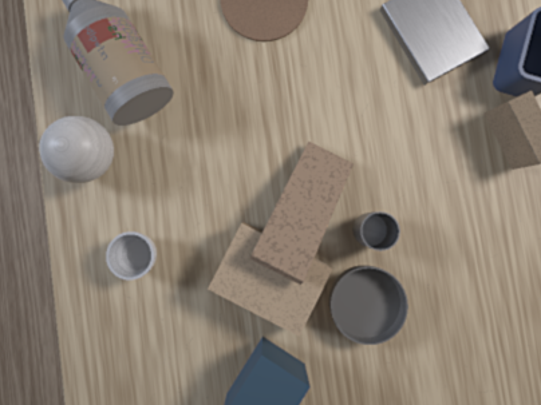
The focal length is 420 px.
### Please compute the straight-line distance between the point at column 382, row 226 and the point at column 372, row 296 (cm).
7.2

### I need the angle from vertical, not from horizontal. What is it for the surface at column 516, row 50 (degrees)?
1

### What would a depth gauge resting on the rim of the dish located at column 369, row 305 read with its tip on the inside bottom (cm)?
1.8

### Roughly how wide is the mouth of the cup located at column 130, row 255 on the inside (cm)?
4.2

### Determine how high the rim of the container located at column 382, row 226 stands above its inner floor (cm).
3.9

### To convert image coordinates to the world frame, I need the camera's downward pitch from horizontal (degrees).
88

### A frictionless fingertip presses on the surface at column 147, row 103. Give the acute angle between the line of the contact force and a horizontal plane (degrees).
0

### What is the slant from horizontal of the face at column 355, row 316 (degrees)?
0

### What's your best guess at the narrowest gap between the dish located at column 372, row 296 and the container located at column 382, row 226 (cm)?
1.8

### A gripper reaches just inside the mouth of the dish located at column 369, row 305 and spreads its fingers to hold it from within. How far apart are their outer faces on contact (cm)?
7.3

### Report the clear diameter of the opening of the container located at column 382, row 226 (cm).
3.5

